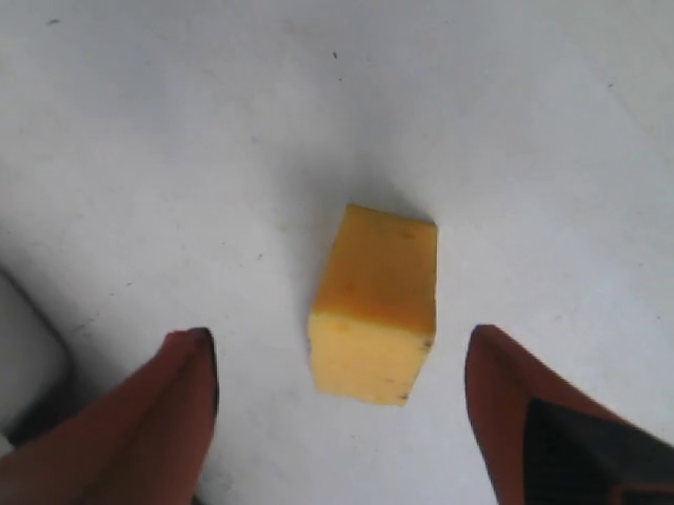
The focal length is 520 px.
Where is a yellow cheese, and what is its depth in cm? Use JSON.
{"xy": [373, 310], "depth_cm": 13.2}
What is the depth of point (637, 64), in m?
0.15
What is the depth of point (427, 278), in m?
0.14
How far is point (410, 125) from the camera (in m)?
0.17
